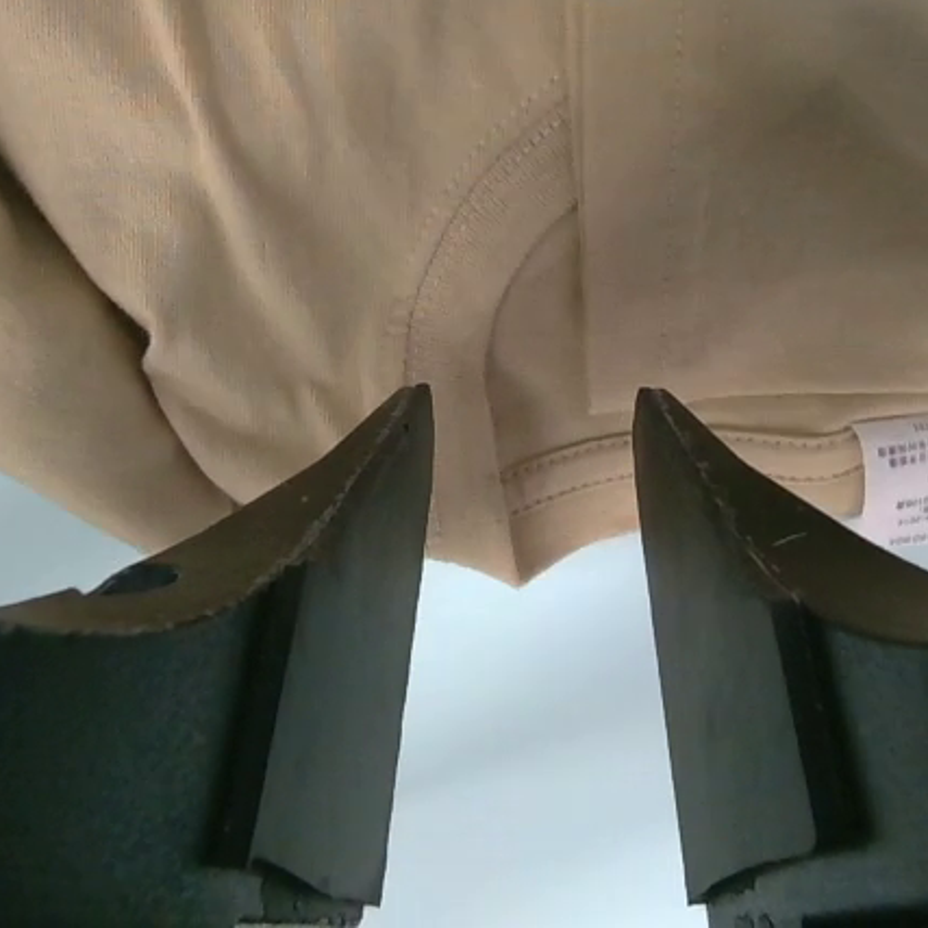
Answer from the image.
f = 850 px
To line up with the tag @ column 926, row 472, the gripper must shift right.
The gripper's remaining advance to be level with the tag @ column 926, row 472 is 1.8 cm.
